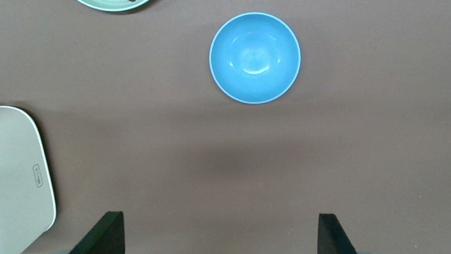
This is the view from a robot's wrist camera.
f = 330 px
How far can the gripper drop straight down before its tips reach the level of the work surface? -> 15.3 in.
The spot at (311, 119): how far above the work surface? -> 0.0 in.
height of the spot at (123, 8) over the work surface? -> 0.7 in.
